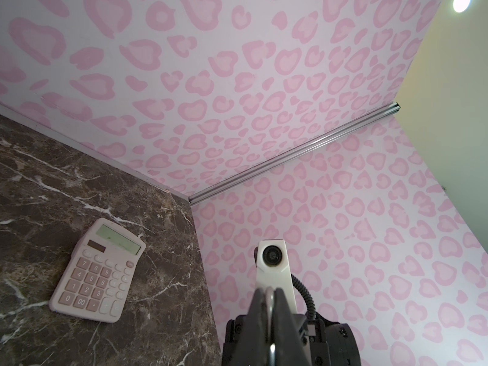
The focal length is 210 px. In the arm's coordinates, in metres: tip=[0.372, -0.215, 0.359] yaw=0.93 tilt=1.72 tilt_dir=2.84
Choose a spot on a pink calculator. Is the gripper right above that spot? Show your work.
Pink calculator: pixel (91, 291)
Where the gripper would land: left of the image
Error right in the image ≈ 0.010 m
Error up in the image ≈ 0.239 m
Image right, in the arm's axes = (cos(yaw), sin(yaw)) = (cos(0.93), sin(0.93)) = (0.598, 0.802)
Image up, in the arm's axes = (-sin(yaw), cos(yaw)) = (-0.802, 0.598)
Move = error right · image right + error up · image up = 0.010 · (0.598, 0.802) + 0.239 · (-0.802, 0.598) = (-0.186, 0.151) m
Goal = tip + move = (0.372, -0.215) + (-0.186, 0.151) = (0.186, -0.064) m
Length of the move = √((-0.186)² + 0.151²) = 0.240 m
Lined up (within 0.02 m)? 0.240 ≥ 0.02, so no
